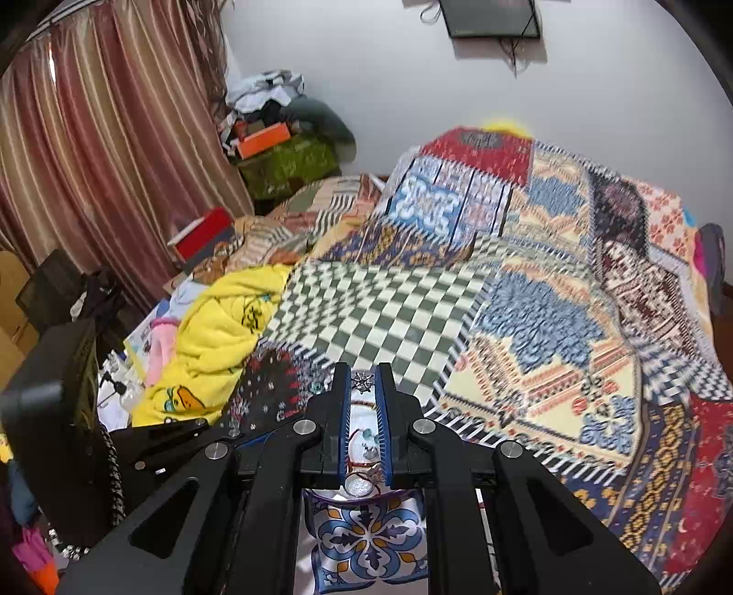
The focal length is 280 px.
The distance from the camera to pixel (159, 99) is 105 cm.
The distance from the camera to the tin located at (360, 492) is 15 cm.
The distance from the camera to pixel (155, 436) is 12 cm.
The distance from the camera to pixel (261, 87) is 115 cm.
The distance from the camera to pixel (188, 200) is 144 cm.
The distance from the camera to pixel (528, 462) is 5 cm.
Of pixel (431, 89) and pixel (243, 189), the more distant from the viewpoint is pixel (243, 189).
